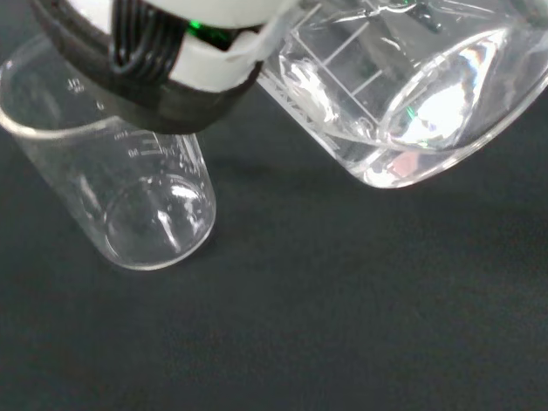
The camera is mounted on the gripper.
Prompt: I'd like the distance from the camera to the spot at x=91, y=332. (in inches) Number only.
Response: 9.6

Prompt: Need depth of the spot at x=225, y=124 from the camera. (in inches) Number only.
Response: 12.3

Prompt: Estimate the camera's range to the spot at x=256, y=168. (in inches) Number only.
Response: 11.5

Prompt: So how far away from us is the spot at x=134, y=263 in this picture? (in inches) Number only.
Response: 10.3

Prompt: How far away does the spot at x=50, y=239 sit from the point where this was shot? (in inches) Number only.
Response: 10.9

Prompt: In the actual world, the spot at x=243, y=380 is how far from the spot at x=256, y=168? (in inches) Number only.
Response: 4.5

Prompt: Estimate the distance between the camera and the spot at x=481, y=387. (in inches) Number only.
Response: 8.4

Prompt: Where along the depth axis is the spot at x=243, y=380, counting from the camera? (in inches) Number only.
Response: 8.9

